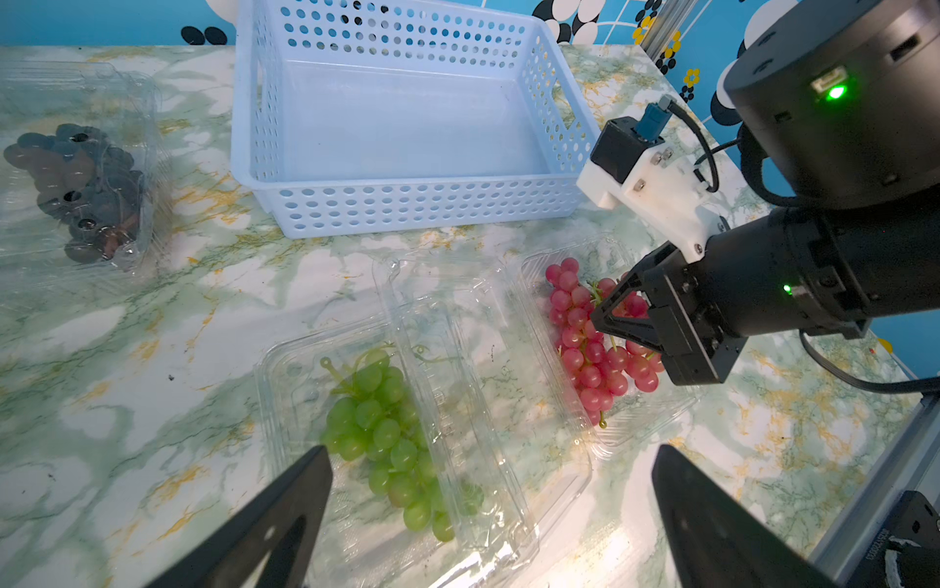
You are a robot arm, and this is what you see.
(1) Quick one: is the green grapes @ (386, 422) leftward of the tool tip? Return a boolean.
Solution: true
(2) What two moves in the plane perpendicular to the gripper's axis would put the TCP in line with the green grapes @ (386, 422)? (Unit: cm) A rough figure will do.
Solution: 7 cm to the left and 10 cm down
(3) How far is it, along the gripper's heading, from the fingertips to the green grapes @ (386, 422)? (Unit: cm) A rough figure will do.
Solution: about 10 cm
